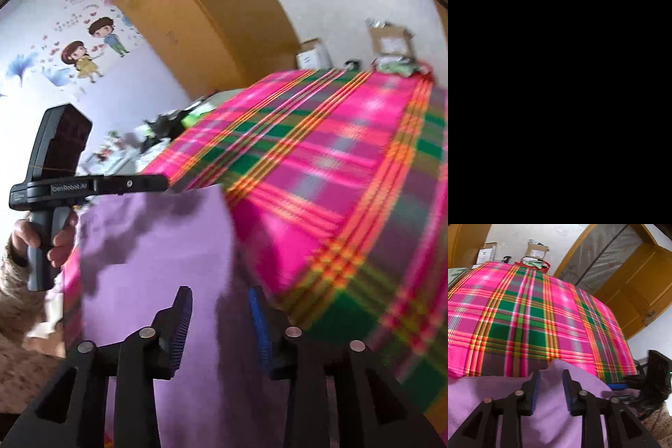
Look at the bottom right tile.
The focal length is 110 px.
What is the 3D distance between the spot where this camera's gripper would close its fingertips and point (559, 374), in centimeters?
4.2

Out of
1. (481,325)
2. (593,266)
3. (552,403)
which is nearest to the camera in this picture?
(552,403)

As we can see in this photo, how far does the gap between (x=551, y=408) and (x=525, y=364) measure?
0.277ft

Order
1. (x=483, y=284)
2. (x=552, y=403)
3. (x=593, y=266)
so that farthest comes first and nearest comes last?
1. (x=593, y=266)
2. (x=483, y=284)
3. (x=552, y=403)

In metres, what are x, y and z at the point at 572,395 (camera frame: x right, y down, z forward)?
(0.011, 0.049, 0.077)

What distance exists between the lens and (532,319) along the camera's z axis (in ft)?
0.763

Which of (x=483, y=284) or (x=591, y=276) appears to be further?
(x=591, y=276)

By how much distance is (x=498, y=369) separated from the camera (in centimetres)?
13.9

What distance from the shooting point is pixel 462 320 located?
14.1 centimetres

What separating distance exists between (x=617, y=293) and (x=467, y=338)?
1.580 metres

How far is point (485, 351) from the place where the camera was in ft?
0.462

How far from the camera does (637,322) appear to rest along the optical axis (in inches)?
34.76

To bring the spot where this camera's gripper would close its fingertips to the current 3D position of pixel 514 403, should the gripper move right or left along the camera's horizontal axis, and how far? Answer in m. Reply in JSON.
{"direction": "left", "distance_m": 0.022}

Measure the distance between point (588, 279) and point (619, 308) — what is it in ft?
2.351

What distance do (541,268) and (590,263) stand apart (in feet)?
2.910

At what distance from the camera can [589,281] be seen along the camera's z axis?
1544 mm

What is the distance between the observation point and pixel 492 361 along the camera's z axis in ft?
0.456

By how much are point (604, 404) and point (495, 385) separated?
12.7 cm

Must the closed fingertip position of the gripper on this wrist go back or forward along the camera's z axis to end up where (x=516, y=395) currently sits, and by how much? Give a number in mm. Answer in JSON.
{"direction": "back", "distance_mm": 59}

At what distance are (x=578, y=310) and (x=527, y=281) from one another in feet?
0.679

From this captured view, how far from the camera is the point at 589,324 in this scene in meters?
0.355

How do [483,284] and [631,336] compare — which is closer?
[483,284]

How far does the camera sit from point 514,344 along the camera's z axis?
17.7cm

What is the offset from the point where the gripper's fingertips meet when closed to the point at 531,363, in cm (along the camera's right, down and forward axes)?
(-4.0, 0.3, 4.8)

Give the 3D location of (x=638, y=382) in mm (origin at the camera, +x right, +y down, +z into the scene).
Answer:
(194, 107, 186)

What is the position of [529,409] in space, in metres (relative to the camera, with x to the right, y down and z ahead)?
(-0.021, 0.052, 0.058)

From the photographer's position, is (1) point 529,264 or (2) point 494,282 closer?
(2) point 494,282
